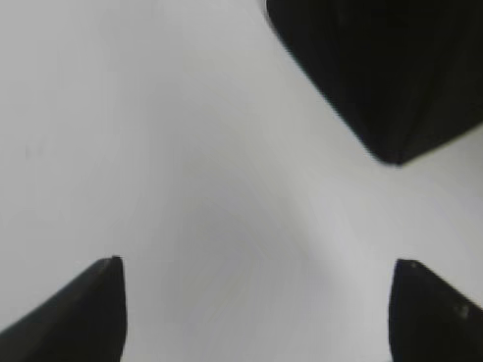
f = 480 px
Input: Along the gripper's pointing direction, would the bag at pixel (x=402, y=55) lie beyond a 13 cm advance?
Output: Yes
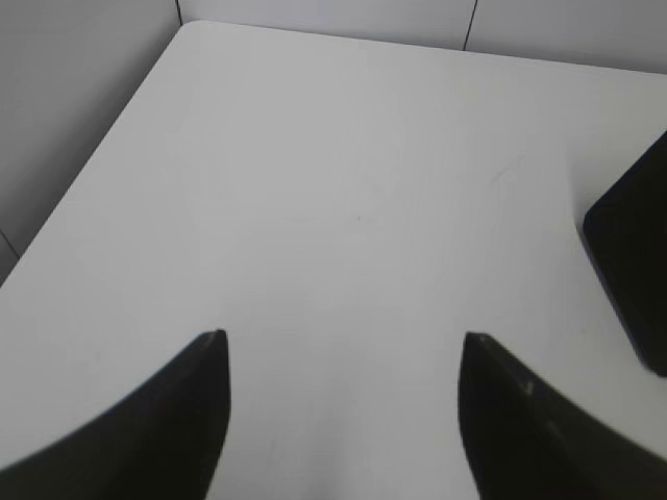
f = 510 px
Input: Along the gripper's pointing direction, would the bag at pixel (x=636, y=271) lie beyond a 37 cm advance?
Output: No
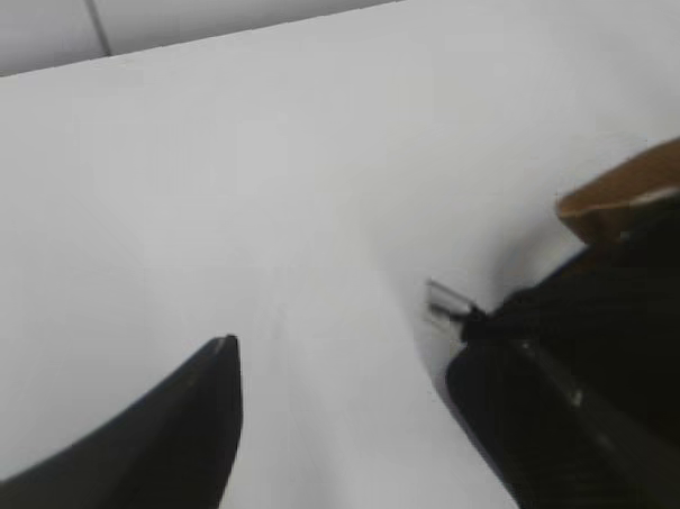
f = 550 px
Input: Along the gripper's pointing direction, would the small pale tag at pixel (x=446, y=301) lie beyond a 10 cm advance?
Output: Yes
